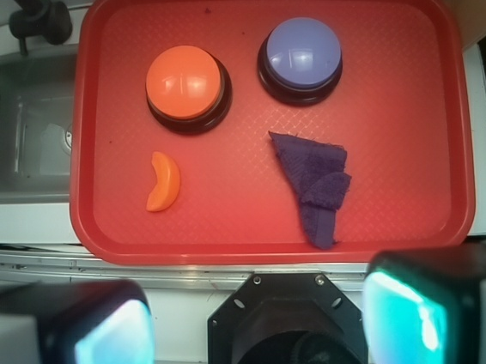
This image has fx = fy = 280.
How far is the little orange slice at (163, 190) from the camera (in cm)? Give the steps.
True size ≈ 5.4 cm
Edges: (161, 210), (168, 155)
Apparent size = √((168 - 161)² + (210 - 155)²) = 55 px
Distance from the camera = focal length · true size / apparent size = 280 · 5.4 / 55 = 27.5 cm
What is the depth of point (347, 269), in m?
0.28
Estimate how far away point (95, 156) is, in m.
0.29
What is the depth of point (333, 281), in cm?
28.0
